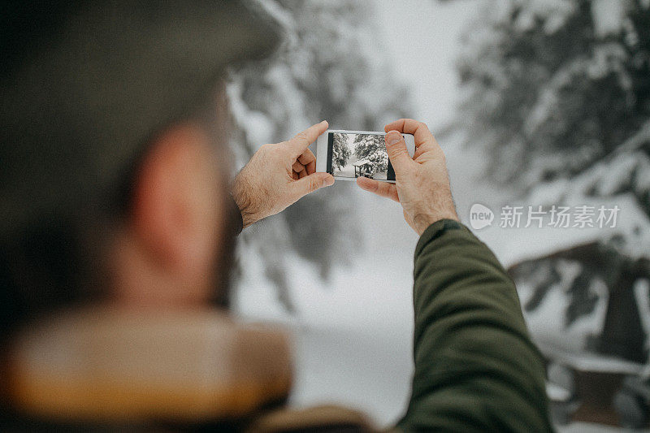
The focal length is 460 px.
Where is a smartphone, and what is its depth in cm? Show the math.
Position in the image: (357, 154)
Endpoints: (316, 152), (412, 157)
Span in the image = sqrt((412 - 316)^2 + (157 - 152)^2) = 96 px
Real span ≈ 13.3 cm
Distance = focal length * real span / span in the image = 460 * 13.3 / 96 = 63.7 cm
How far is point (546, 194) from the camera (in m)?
0.84
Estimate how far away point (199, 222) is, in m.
0.27
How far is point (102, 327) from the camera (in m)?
0.25
